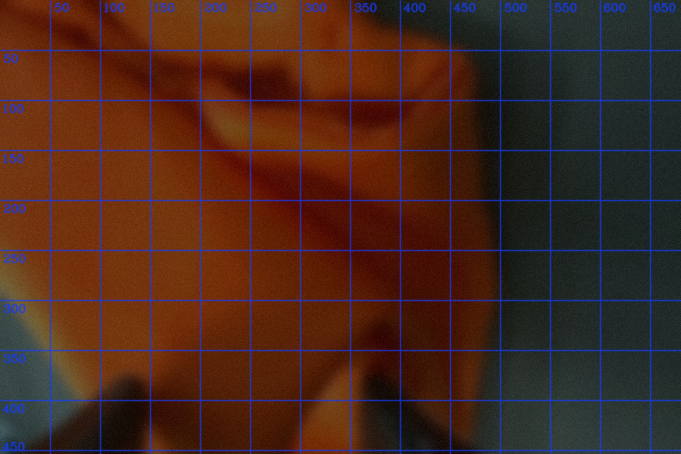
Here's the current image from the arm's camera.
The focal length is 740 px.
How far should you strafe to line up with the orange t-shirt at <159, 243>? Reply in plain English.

Should be 0.020 m to the left.

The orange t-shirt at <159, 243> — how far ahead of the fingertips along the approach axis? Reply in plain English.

That'd be 0.030 m.

